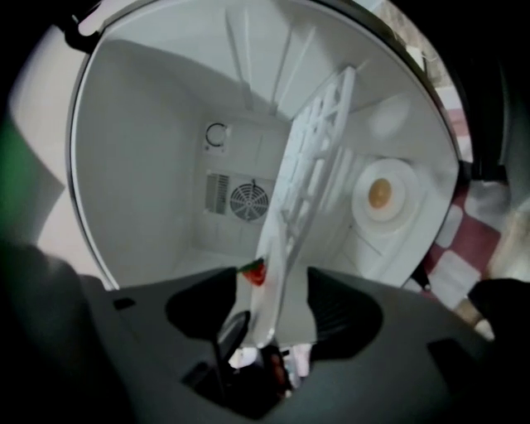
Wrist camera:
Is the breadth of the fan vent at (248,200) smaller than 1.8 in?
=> No
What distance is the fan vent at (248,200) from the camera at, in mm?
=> It's 253 mm away.
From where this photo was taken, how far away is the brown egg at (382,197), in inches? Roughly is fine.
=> Estimated at 7 in.
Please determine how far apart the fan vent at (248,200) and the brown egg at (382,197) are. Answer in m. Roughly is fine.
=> roughly 0.26 m
